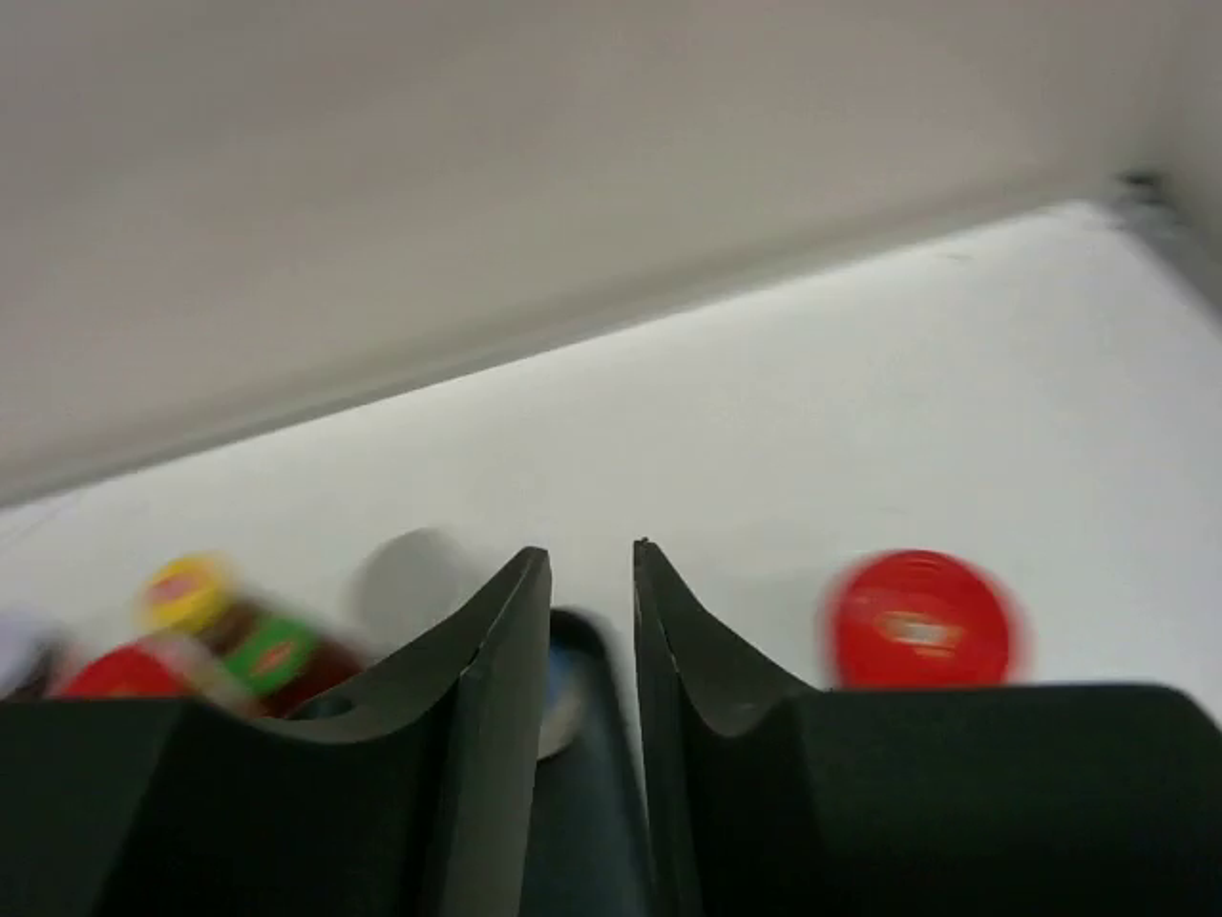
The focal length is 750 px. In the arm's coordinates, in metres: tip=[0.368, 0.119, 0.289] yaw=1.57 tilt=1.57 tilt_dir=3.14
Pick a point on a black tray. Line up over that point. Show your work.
Black tray: pixel (587, 854)
Where the gripper would land: (761, 865)
Gap right in the picture ≈ -0.084 m
Gap up in the picture ≈ 0.011 m
Picture right, in the arm's axes = (cos(yaw), sin(yaw)) = (cos(1.57), sin(1.57)) = (0.001, 1.000)
Picture up, in the arm's axes = (-sin(yaw), cos(yaw)) = (-1.000, 0.001)
Move = gap right × picture right + gap up × picture up = -0.084 × (0.001, 1.000) + 0.011 × (-1.000, 0.001) = (-0.011, -0.084) m
Goal = tip + move = (0.368, 0.119) + (-0.011, -0.084) = (0.357, 0.035) m
Length of the move = √((-0.011)² + (-0.084)²) = 0.085 m
Lined up before moving (within 0.02 m)? 0.085 ≥ 0.02, so no
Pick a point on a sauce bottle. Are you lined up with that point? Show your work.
Sauce bottle: pixel (270, 650)
Where the gripper would land: (761, 865)
Gap right in the picture ≈ -0.177 m
Gap up in the picture ≈ 0.063 m
Picture right, in the arm's axes = (cos(yaw), sin(yaw)) = (cos(1.57), sin(1.57)) = (0.001, 1.000)
Picture up, in the arm's axes = (-sin(yaw), cos(yaw)) = (-1.000, 0.001)
Move = gap right × picture right + gap up × picture up = -0.177 × (0.001, 1.000) + 0.063 × (-1.000, 0.001) = (-0.063, -0.177) m
Goal = tip + move = (0.368, 0.119) + (-0.063, -0.177) = (0.305, -0.058) m
Length of the move = √((-0.063)² + (-0.177)²) = 0.188 m
Lined up (within 0.02 m)? 0.188 ≥ 0.02, so no
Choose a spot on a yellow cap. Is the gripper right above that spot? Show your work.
Yellow cap: pixel (188, 593)
Where the gripper would land: (761, 865)
Gap right in the picture ≈ -0.193 m
Gap up in the picture ≈ 0.072 m
Picture right, in the arm's axes = (cos(yaw), sin(yaw)) = (cos(1.57), sin(1.57)) = (0.001, 1.000)
Picture up, in the arm's axes = (-sin(yaw), cos(yaw)) = (-1.000, 0.001)
Move = gap right × picture right + gap up × picture up = -0.193 × (0.001, 1.000) + 0.072 × (-1.000, 0.001) = (-0.072, -0.193) m
Goal = tip + move = (0.368, 0.119) + (-0.072, -0.193) = (0.296, -0.074) m
Length of the move = √((-0.072)² + (-0.193)²) = 0.206 m
Lined up (within 0.02 m)? 0.206 ≥ 0.02, so no
